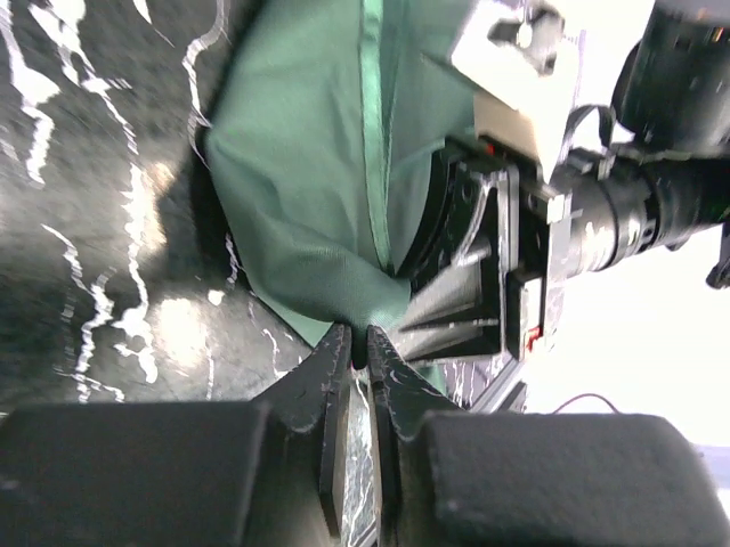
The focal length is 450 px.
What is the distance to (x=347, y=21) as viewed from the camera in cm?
17.3

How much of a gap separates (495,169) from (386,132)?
0.06 m

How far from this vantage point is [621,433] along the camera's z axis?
33 millimetres

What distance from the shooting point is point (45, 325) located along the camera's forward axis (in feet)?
0.39

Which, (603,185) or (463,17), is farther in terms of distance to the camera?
(603,185)

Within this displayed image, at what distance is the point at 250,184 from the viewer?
0.17 meters

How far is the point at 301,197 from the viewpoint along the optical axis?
19.0cm

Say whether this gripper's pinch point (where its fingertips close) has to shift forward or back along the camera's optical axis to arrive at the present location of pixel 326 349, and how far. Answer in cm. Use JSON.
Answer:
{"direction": "back", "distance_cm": 3.2}

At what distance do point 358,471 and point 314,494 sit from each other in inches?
9.03

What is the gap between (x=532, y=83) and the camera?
6.51 inches

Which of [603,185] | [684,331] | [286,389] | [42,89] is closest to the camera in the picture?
[286,389]

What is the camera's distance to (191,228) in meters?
0.15

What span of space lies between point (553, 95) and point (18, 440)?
0.611 ft

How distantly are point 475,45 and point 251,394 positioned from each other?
0.529ft

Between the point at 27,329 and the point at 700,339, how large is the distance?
78.0cm

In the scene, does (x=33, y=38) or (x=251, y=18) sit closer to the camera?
(x=33, y=38)

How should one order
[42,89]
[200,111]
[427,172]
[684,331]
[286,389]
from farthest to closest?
[684,331]
[427,172]
[200,111]
[42,89]
[286,389]

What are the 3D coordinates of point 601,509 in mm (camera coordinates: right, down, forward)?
(16, 16, 30)

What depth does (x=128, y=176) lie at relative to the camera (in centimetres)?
13.1

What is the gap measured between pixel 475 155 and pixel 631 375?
0.67 metres

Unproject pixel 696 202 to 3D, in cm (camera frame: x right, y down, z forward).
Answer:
(15.9, -3.6, 21.2)

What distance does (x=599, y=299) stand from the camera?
700 millimetres

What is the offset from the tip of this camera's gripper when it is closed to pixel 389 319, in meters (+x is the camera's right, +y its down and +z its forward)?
(0.011, -0.002, 0.032)

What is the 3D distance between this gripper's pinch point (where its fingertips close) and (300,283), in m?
0.04

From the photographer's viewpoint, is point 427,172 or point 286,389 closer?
point 286,389

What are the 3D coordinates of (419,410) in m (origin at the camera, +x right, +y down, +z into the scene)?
(0.009, 0.024, 0.079)

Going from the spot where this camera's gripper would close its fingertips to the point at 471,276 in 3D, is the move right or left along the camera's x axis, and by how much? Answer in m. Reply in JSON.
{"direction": "right", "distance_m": 0.053}
